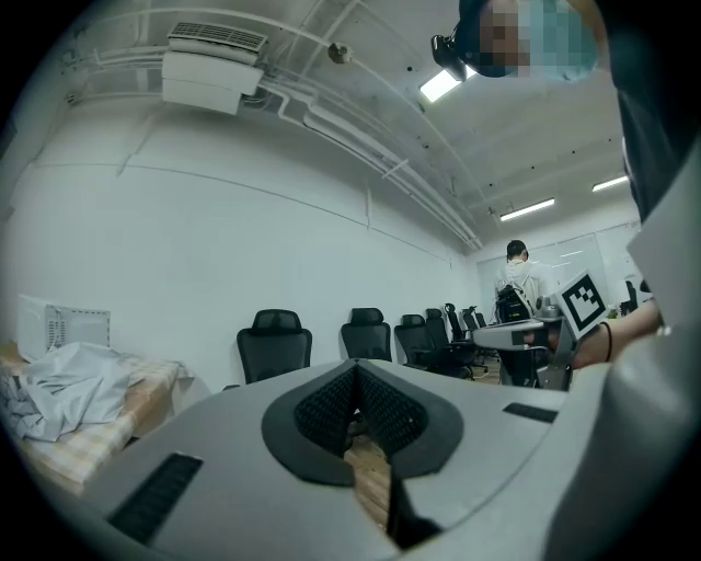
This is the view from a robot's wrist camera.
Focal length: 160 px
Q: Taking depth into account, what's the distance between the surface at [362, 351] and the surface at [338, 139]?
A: 2.06 m
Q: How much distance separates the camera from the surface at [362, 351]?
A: 1.40 m
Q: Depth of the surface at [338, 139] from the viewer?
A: 1.37 m
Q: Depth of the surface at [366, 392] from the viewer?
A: 0.09 m
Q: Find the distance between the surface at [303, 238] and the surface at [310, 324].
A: 0.76 m
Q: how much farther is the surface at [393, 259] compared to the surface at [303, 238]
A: 0.70 m
